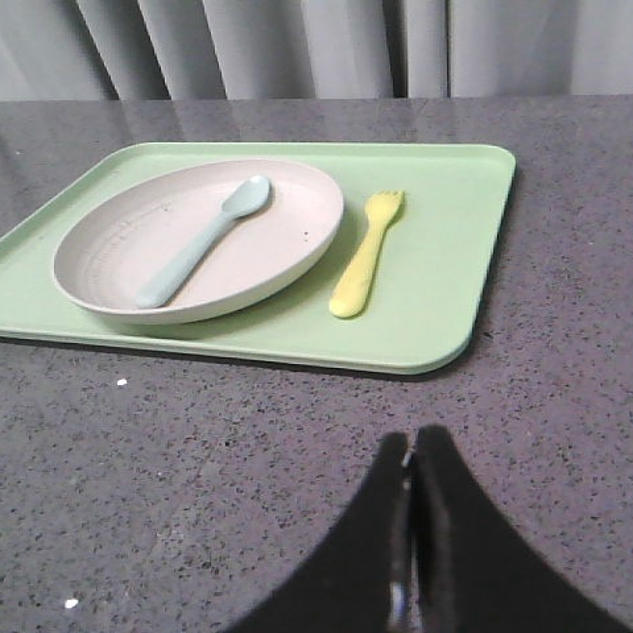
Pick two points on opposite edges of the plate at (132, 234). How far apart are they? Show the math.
Actual span ≈ 19.1 cm
Edge pixels: (54, 280), (343, 205)
Span in the image = √((343 − 54)² + (280 − 205)²) = 299 px
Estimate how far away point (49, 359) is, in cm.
39.6
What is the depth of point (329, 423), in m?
0.332
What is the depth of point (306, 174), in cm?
50.3
